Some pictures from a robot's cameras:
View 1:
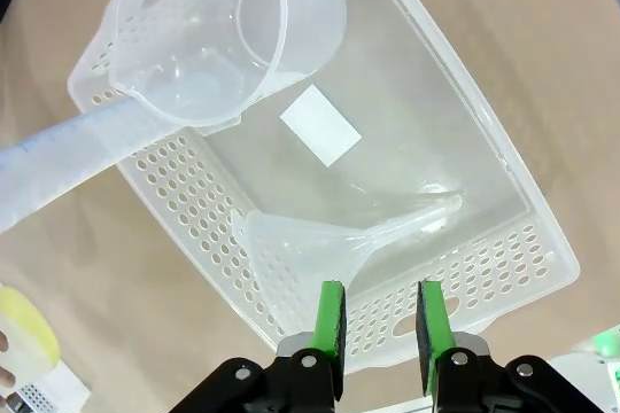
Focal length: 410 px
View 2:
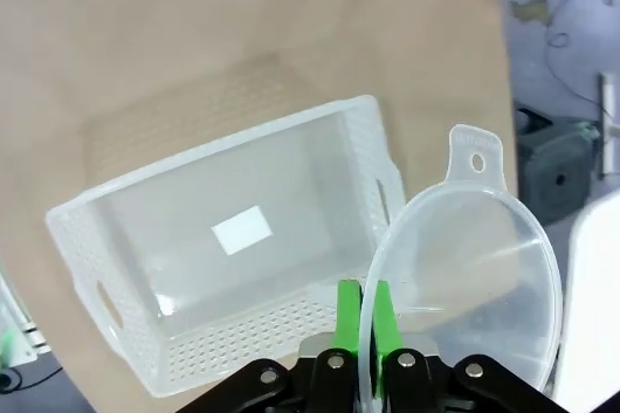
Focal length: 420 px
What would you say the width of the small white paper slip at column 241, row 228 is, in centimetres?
3
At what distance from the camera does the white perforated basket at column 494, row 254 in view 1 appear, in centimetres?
28
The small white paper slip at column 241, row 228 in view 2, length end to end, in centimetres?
5
